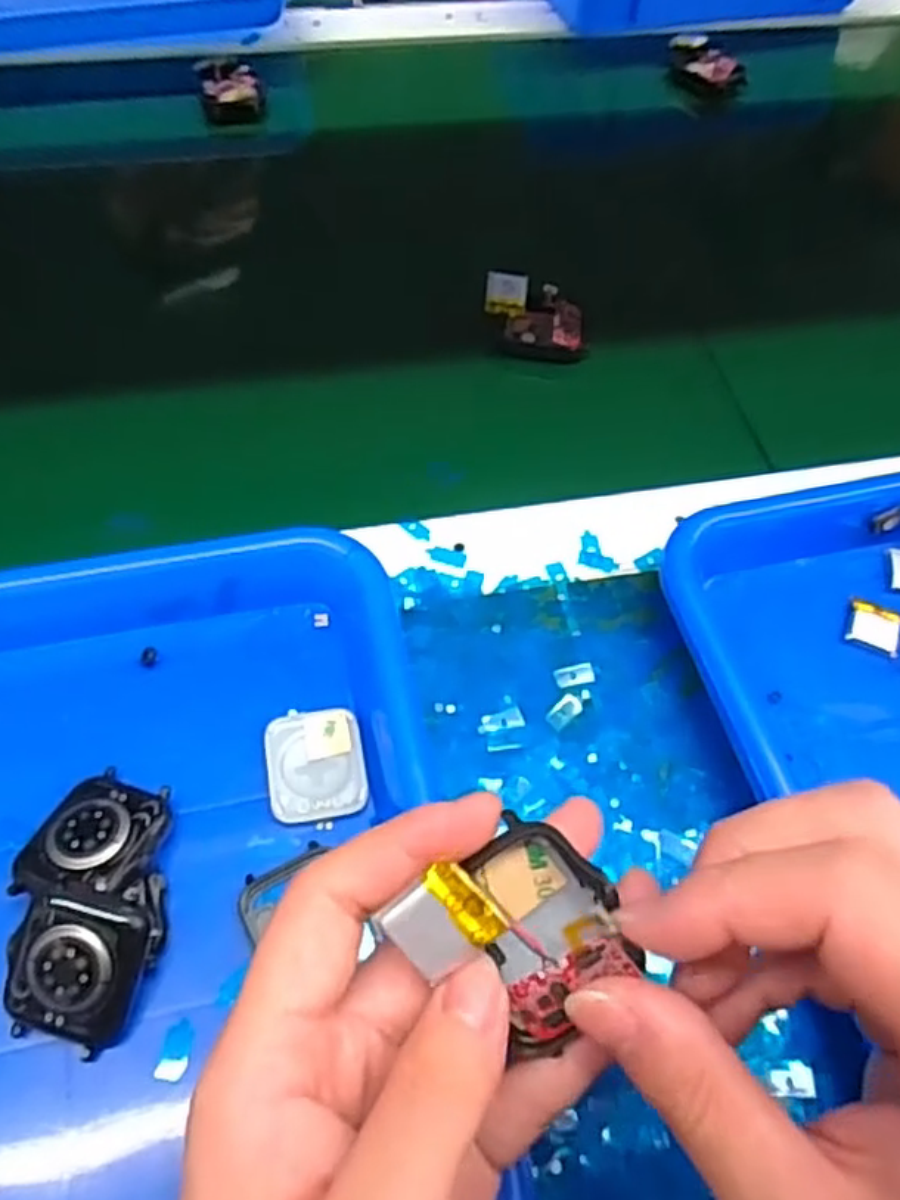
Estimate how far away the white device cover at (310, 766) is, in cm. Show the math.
Edge pixels: (318, 710), (317, 823)
Actual span: about 4.0 cm
Span in the image = sqrt((318 - 317)^2 + (823 - 710)^2) = 113 px
Focal length: about 900 px
Distance from the camera = focal length * actual span / span in the image = 900 * 4.0 / 113 = 31.9 cm
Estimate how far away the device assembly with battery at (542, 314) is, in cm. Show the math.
Edge pixels: (485, 313), (582, 314)
Actual span: about 4.8 cm
Span in the image = sqrt((582 - 485)^2 + (314 - 313)^2) = 97 px
Distance from the camera = focal length * actual span / span in the image = 900 * 4.8 / 97 = 44.5 cm
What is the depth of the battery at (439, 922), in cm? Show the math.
Edge pixels: (404, 956), (480, 888)
Actual span: about 2.1 cm
Span in the image = sqrt((480 - 404)^2 + (956 - 888)^2) = 102 px
Distance from the camera = focal length * actual span / span in the image = 900 * 2.1 / 102 = 18.5 cm
